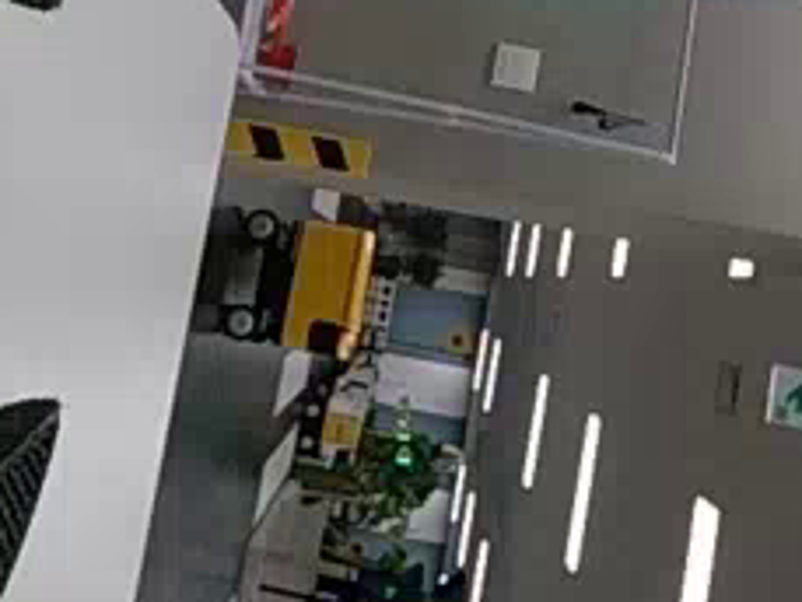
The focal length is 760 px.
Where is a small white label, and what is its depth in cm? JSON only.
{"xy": [800, 390], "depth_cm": 292.2}
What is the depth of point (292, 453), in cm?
777.9
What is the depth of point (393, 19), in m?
2.221
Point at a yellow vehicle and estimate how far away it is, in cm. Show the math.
Position in the image: (306, 316)
Edges: (287, 344), (312, 220)
Size in the image = sqrt((312 - 287)^2 + (344 - 220)^2) = 126 px
Real size ≈ 69.2 cm
Depth = focal length * real size / size in the image = 760 * 69.2 / 126 = 417.4 cm
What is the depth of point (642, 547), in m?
4.793
